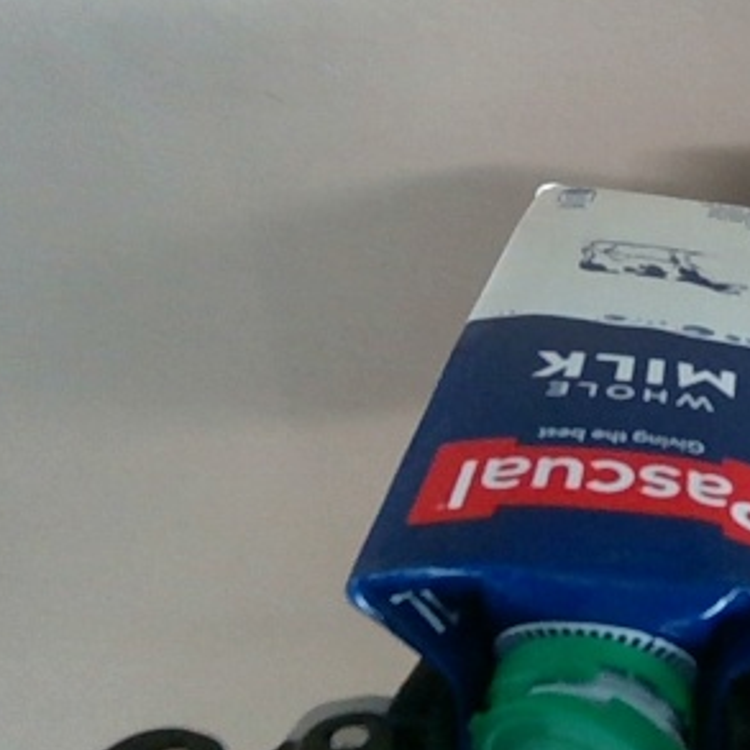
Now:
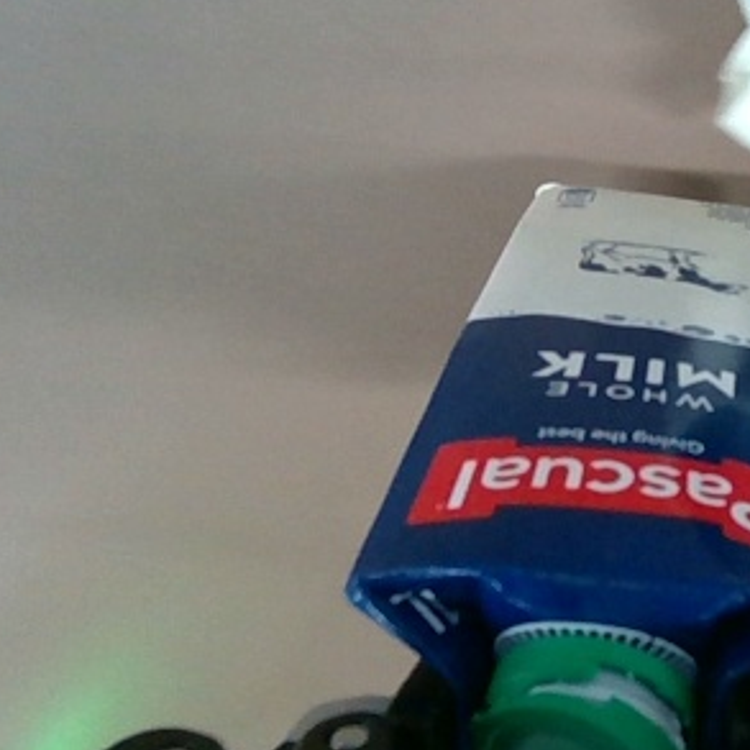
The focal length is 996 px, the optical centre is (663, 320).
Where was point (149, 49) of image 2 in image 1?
hidden
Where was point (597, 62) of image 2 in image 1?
out of view
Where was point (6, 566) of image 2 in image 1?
out of view
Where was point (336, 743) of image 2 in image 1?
on the gripper
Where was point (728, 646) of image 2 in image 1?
on the gripper
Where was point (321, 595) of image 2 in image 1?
out of view
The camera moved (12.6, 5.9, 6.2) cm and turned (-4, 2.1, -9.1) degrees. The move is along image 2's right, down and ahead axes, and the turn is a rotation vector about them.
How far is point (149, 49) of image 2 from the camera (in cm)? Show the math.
Same point in image 1: hidden, so can't triangulate
Depth ≈ 33.9 cm
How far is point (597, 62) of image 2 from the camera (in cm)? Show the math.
Same point in image 1: out of view, so can't triangulate
Depth ≈ 33.0 cm
